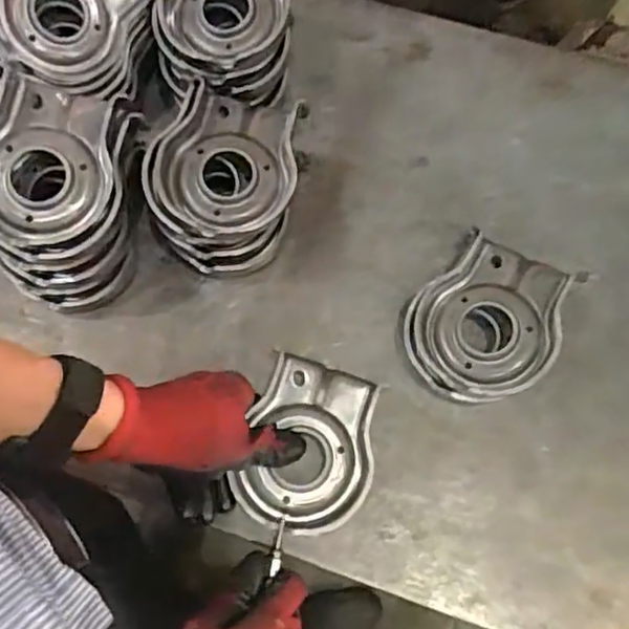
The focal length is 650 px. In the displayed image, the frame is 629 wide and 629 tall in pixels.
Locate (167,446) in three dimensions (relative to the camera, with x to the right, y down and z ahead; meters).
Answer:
(-0.089, 0.079, 0.390)

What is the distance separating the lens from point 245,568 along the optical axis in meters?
0.44

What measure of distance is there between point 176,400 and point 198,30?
1.068 feet

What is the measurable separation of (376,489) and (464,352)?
0.400ft

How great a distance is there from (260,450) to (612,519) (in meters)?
0.26

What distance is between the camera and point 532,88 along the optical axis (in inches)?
23.09

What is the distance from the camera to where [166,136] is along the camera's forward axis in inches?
19.60

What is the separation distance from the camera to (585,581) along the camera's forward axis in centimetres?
45.8

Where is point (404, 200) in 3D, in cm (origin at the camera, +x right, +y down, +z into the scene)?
(7.7, -9.8, 55.5)

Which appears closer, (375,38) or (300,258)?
(300,258)

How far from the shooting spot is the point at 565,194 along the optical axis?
561 mm

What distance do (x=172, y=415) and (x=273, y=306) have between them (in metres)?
0.16

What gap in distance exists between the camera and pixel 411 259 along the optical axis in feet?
1.78

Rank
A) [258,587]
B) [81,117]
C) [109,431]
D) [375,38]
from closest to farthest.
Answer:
[109,431]
[258,587]
[81,117]
[375,38]

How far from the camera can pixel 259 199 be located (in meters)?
0.49

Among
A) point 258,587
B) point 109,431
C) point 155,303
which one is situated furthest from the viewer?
point 155,303

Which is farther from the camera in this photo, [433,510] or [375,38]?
[375,38]

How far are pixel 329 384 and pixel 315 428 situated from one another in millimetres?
37

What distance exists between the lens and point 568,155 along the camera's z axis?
0.57 metres

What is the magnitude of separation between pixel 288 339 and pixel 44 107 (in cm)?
25.4

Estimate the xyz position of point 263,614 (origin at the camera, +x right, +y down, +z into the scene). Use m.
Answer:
(-0.033, 0.194, 0.417)

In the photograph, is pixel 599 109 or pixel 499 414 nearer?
pixel 499 414

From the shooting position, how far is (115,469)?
1.586 ft
